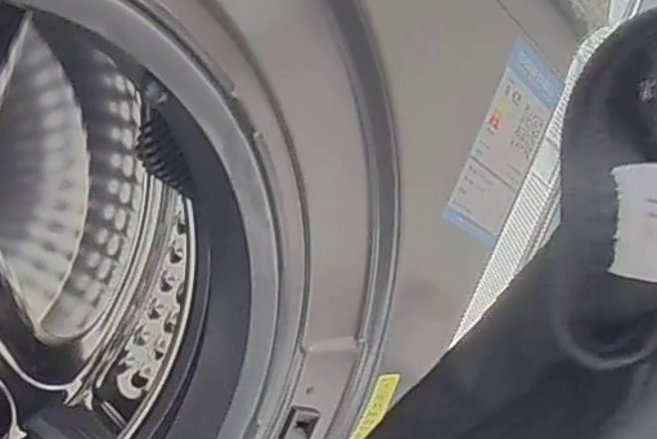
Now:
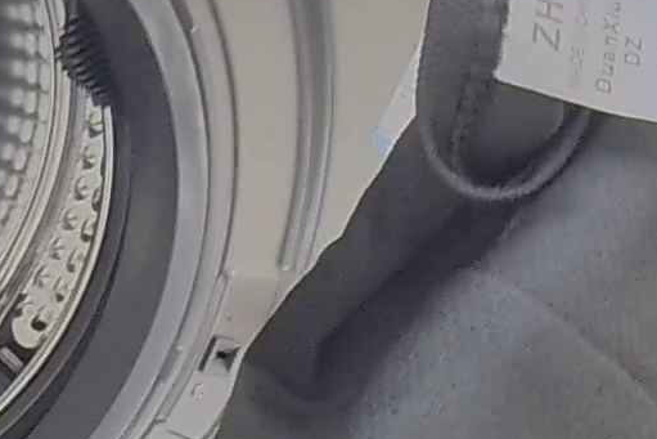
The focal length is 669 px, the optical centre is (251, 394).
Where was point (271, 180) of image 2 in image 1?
[343, 258]
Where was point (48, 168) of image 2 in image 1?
[144, 233]
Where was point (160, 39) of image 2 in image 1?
[223, 147]
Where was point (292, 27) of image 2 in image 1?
[354, 115]
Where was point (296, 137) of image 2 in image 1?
[365, 215]
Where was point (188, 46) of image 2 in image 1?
[253, 148]
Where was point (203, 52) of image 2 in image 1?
[268, 151]
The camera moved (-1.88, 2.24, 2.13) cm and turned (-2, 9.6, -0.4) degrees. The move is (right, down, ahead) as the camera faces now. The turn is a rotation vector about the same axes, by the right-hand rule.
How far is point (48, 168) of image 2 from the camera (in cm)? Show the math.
In image 1: (144, 233)
Lens distortion: too large to triangulate
Depth ≈ 54.2 cm
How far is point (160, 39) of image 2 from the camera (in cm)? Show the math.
In image 1: (223, 147)
Lens distortion: too large to triangulate
Depth ≈ 23.0 cm
